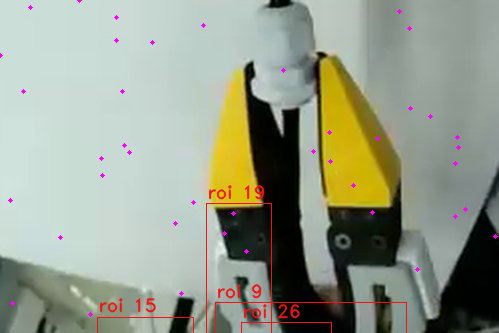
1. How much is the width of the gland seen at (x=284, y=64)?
The gland seen at (x=284, y=64): about 1.9 cm.
